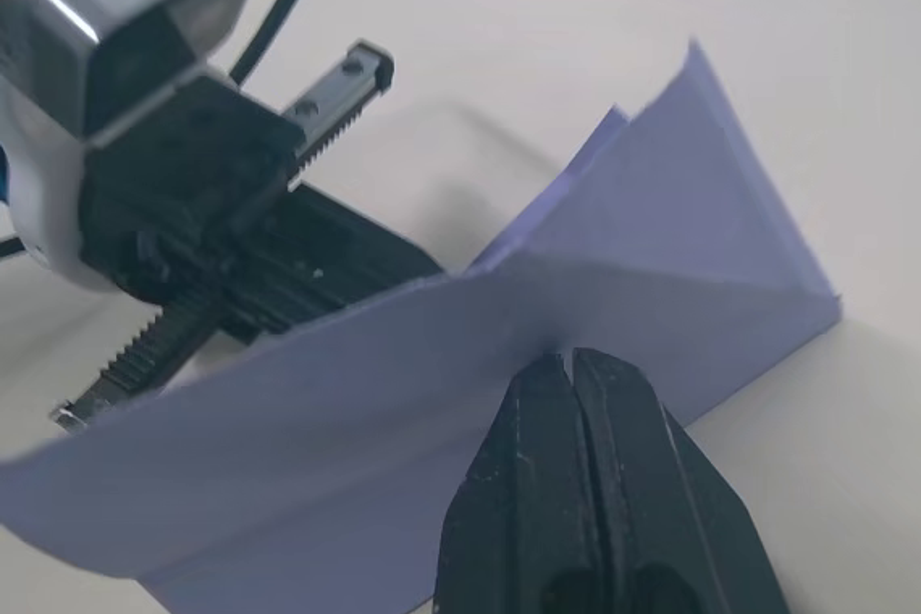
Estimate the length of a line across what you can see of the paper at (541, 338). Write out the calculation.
True size ~ 13.5 cm
Opposite edges: (140, 580), (775, 198)
Size in pixels = sqrt((775 - 140)**2 + (580 - 198)**2) = 741 px
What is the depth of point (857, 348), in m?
0.132
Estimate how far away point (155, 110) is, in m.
0.132
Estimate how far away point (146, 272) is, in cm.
14.0
